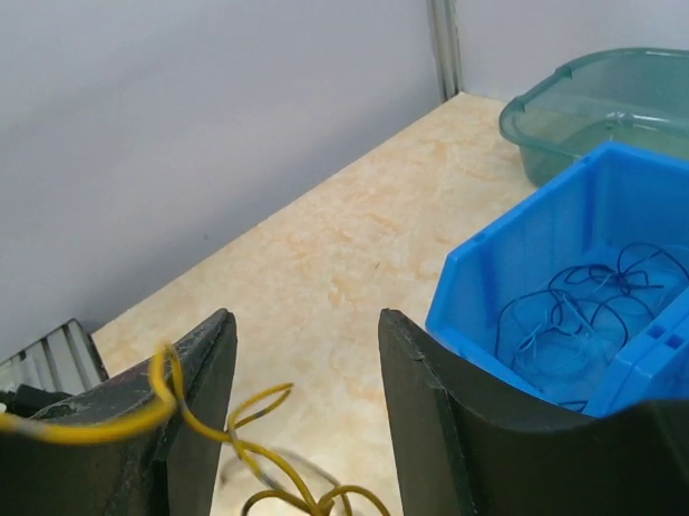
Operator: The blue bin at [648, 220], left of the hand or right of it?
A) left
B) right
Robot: B) right
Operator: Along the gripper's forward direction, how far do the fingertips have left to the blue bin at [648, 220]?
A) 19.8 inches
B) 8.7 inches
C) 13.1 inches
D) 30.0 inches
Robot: B) 8.7 inches
